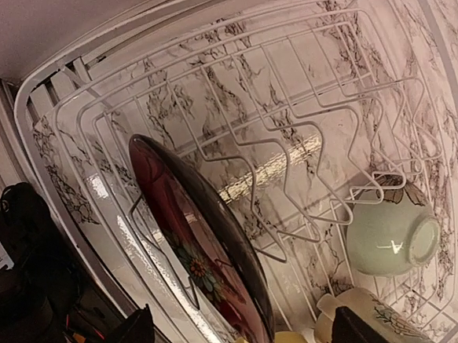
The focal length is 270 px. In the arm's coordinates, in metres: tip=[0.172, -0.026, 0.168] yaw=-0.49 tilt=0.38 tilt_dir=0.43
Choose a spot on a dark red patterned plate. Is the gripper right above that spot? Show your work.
Dark red patterned plate: at (233, 264)
Where the gripper would land: (203, 220)
Error right in the image: about -0.001 m
Error up in the image: about 0.021 m (as if seen from straight overhead; perspective puts the point's pixel below the landing spot)
Image right, in the arm's axes = (cos(yaw), sin(yaw)) = (cos(-0.49), sin(-0.49)) = (0.882, -0.471)
Image up, in the arm's axes = (-sin(yaw), cos(yaw)) = (0.471, 0.882)
Move = error right * image right + error up * image up = -0.001 * (0.882, -0.471) + 0.021 * (0.471, 0.882) = (0.009, 0.019) m
New position = tip + move = (0.172, -0.026) + (0.009, 0.019) = (0.181, -0.007) m
Length of the move = sqrt(0.009^2 + 0.019^2) = 0.021 m
Lined up (within 0.02 m)? 0.021 >= 0.02, so no
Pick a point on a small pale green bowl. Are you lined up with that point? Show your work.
Small pale green bowl: at (394, 234)
Where the gripper would land: (203, 220)
Error right in the image: about 0.169 m
Error up in the image: about -0.012 m
Image right, in the arm's axes = (cos(yaw), sin(yaw)) = (cos(-0.49), sin(-0.49)) = (0.882, -0.471)
Image up, in the arm's axes = (-sin(yaw), cos(yaw)) = (0.471, 0.882)
Move = error right * image right + error up * image up = 0.169 * (0.882, -0.471) + (-0.012) * (0.471, 0.882) = (0.143, -0.090) m
New position = tip + move = (0.172, -0.026) + (0.143, -0.090) = (0.315, -0.116) m
Length of the move = sqrt(0.143^2 + (-0.090)^2) = 0.169 m
Lined up (within 0.02 m)? 0.169 >= 0.02, so no
